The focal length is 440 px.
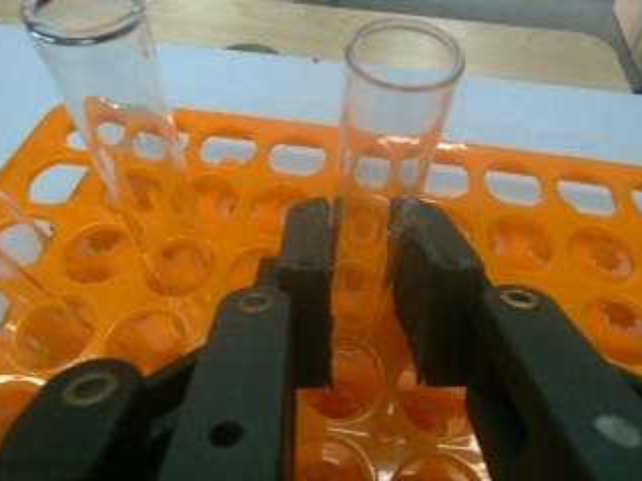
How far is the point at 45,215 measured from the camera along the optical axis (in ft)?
0.403

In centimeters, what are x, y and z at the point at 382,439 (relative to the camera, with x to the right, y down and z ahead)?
(1.3, 4.2, 9.0)

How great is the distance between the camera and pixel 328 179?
132mm

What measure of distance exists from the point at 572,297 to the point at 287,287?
3.06 inches

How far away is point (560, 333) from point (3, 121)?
0.257 m

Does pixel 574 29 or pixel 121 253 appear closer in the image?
pixel 121 253

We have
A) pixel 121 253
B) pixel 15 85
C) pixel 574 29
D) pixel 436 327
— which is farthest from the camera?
pixel 574 29

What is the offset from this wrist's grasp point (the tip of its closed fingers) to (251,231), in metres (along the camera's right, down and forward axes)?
(-0.030, -0.011, 0.008)

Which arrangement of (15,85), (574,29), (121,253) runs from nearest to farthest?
1. (121,253)
2. (15,85)
3. (574,29)

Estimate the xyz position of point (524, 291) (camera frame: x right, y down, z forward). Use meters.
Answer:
(0.036, 0.009, 0.076)

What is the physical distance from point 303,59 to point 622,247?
0.196 meters

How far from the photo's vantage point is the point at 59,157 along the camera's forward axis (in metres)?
0.135

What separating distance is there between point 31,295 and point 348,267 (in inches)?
3.18

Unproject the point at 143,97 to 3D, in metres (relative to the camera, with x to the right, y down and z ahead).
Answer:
(-0.027, -0.022, 0.066)

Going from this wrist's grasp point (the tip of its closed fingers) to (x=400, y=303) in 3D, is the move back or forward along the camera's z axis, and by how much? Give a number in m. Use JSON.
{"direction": "back", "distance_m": 0.022}

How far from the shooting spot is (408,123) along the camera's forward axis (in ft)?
0.217

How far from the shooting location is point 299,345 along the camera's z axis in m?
0.078

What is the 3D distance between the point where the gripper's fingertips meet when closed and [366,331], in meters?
0.023

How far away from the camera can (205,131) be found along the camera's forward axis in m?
0.143

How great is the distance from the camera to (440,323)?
3.04 inches

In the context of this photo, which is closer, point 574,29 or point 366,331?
point 366,331

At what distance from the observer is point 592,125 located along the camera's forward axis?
225mm

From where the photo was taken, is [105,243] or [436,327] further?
[105,243]

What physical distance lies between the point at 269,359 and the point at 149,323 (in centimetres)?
5.8

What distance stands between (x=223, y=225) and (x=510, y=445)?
8.7 centimetres

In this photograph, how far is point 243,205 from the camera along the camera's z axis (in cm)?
12.5

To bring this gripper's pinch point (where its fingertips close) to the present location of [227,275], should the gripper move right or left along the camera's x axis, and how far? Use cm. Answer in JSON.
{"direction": "left", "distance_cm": 3.5}
